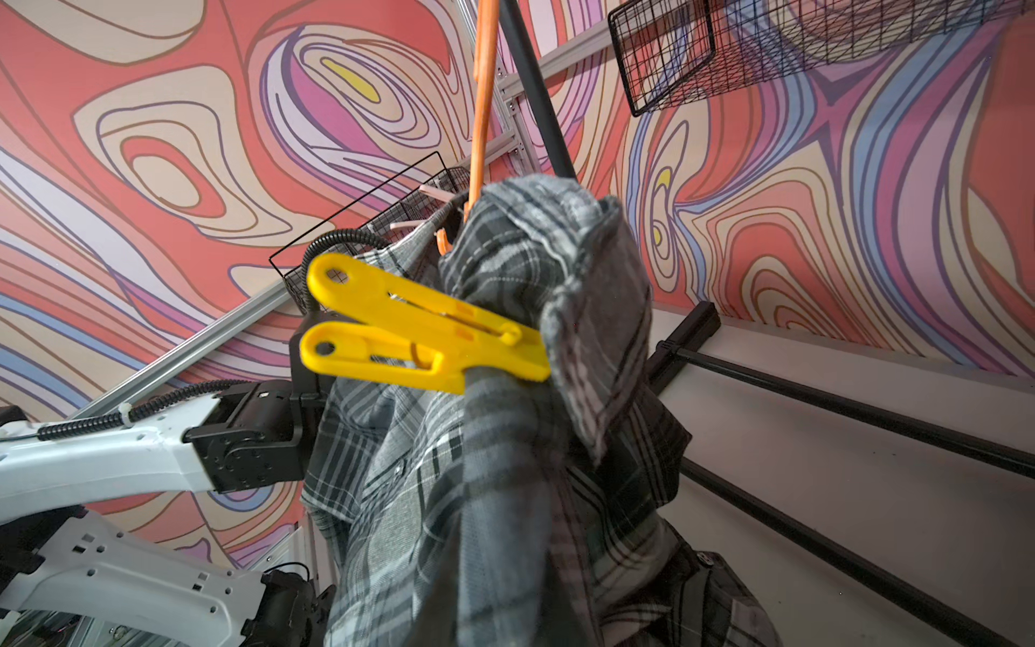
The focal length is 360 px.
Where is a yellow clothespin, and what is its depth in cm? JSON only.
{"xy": [427, 341], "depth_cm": 8.3}
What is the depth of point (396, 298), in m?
0.087
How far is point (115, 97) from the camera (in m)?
0.491
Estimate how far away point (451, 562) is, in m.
0.067
